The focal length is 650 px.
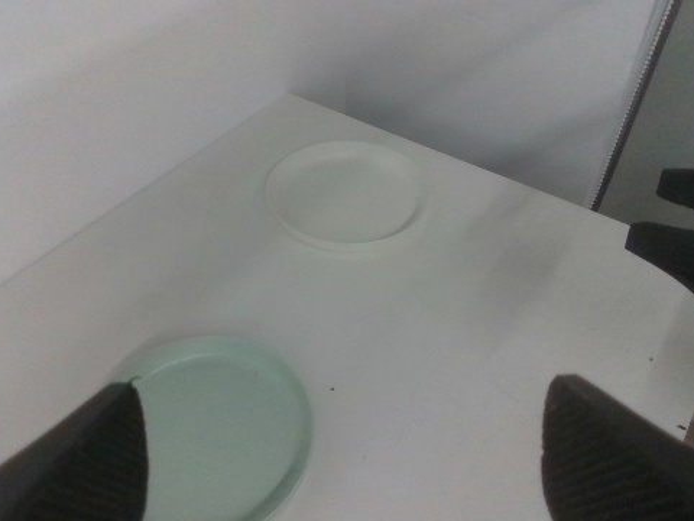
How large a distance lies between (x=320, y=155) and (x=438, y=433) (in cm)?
40.2

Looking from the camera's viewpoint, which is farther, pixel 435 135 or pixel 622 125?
pixel 435 135

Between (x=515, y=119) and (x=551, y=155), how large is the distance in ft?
0.229

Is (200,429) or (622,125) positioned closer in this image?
(200,429)

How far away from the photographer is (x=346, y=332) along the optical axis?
0.635 metres

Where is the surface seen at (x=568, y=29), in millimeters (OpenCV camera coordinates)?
(263, -274, 793)

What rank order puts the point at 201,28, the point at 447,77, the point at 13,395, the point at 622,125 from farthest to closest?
1. the point at 447,77
2. the point at 622,125
3. the point at 201,28
4. the point at 13,395

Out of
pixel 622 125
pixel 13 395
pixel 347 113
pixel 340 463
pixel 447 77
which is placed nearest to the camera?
pixel 340 463

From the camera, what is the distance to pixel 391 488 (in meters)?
0.521

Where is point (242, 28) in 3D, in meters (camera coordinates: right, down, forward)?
(-0.131, -0.289, 0.813)

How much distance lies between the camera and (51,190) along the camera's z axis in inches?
26.39

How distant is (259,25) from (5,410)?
0.544 m

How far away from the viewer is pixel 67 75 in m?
0.630

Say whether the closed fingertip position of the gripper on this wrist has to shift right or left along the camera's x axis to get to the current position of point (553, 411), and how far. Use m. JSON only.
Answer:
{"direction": "right", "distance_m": 0.036}

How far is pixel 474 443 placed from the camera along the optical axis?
1.798 ft

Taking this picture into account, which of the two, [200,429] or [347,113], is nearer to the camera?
[200,429]

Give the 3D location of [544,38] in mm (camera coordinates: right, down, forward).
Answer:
(241, -272, 815)

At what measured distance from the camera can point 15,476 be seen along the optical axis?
0.084 m

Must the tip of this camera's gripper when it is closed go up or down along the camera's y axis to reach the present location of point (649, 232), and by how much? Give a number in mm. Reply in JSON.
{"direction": "up", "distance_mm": 49}

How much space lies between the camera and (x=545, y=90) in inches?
33.66

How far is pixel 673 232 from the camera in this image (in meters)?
0.422

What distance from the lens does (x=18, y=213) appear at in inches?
25.48

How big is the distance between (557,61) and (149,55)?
488mm

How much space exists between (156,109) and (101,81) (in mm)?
88

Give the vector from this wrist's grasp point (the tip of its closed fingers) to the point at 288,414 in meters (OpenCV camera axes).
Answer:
(-0.051, 0.104, 0.455)

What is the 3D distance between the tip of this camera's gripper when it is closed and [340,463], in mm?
438
